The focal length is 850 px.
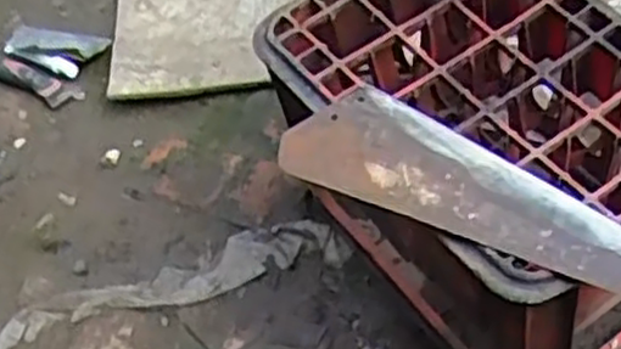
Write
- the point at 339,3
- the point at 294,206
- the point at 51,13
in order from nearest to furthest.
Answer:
the point at 339,3 → the point at 294,206 → the point at 51,13

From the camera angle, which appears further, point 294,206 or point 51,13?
point 51,13

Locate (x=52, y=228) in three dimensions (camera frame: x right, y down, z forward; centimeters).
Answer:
(-26.7, 6.1, 97.4)

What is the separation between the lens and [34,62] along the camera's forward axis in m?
1.039

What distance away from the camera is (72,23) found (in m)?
1.064

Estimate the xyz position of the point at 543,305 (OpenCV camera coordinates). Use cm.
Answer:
(17.0, 9.5, 60.1)

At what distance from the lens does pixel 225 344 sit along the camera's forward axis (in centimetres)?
87.8

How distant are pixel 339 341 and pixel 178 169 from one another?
0.268 metres

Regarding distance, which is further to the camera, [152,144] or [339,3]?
[152,144]

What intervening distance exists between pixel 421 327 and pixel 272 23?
33.0 centimetres

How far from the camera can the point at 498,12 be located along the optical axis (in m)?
0.742

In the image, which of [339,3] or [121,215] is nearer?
[339,3]

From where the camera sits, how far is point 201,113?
1009 mm

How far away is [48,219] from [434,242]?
1.608ft

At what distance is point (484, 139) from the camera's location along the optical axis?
67.4 cm

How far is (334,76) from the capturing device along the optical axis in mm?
723

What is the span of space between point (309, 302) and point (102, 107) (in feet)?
1.081

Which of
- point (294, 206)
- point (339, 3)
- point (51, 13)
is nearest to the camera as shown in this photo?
point (339, 3)

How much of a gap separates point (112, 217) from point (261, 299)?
19.0 centimetres

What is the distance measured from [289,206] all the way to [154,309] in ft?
0.569

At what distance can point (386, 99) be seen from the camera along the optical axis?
696mm

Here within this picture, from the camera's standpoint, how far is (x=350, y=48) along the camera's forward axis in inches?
28.71

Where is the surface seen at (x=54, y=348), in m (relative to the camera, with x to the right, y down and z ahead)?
(-0.250, 0.176, 0.896)
